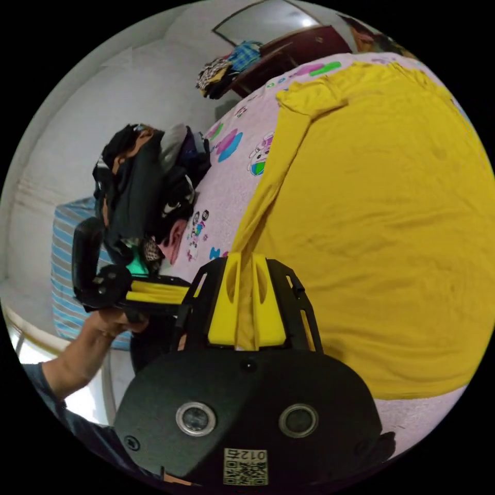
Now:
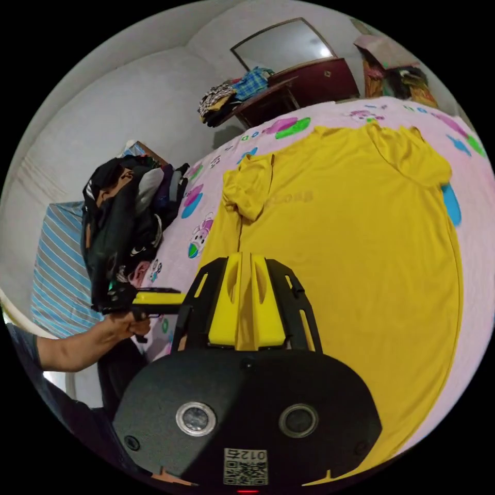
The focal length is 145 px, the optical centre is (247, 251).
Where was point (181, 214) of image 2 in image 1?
[217, 161]
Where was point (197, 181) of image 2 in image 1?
[225, 132]
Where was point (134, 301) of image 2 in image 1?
moved
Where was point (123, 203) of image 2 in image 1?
[147, 157]
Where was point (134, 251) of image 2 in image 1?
[167, 209]
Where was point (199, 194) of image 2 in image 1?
[236, 135]
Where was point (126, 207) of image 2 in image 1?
[152, 160]
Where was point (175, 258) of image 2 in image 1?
[230, 191]
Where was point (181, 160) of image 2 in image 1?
hidden
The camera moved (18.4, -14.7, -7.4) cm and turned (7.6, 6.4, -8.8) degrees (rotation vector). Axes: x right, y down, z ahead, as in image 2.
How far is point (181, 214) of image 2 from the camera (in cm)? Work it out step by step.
Same point in image 1: (217, 161)
Lens distortion: too large to triangulate
Depth ≈ 63.5 cm
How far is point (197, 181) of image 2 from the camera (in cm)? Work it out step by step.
Same point in image 1: (225, 132)
Lens distortion: too large to triangulate
Depth ≈ 72.5 cm
